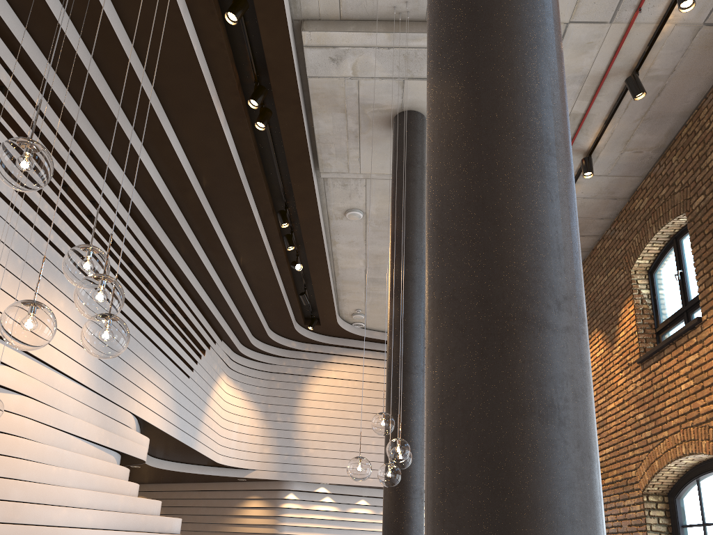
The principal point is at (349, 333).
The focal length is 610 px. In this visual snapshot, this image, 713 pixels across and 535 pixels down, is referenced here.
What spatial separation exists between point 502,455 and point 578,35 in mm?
5978

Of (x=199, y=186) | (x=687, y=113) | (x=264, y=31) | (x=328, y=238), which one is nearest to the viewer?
(x=264, y=31)

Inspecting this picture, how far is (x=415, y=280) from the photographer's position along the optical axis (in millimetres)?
6160

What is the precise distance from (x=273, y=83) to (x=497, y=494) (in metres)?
6.14

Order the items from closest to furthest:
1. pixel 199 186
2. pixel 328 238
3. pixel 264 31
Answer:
pixel 264 31 < pixel 199 186 < pixel 328 238

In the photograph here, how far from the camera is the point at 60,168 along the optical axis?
19.6 feet

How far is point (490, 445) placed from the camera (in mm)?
1219

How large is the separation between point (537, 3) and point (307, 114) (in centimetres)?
592

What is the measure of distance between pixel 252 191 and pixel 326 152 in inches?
53.0

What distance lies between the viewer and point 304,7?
577cm

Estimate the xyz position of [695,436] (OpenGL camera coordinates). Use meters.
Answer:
(3.72, -1.10, -6.60)

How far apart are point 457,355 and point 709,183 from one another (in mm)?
6490

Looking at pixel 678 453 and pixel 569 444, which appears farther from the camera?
pixel 678 453

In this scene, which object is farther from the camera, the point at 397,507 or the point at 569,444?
the point at 397,507

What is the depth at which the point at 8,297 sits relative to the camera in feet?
16.8

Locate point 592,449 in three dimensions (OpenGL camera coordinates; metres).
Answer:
(0.50, -0.24, -1.26)

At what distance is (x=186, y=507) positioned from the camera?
14.7m

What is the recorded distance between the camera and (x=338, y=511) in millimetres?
13889

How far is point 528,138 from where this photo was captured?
1.44 m

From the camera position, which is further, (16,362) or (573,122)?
(573,122)

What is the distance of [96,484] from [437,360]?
5871mm

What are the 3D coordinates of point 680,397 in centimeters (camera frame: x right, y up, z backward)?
(375, -72, -695)

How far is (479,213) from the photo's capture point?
1.40 m
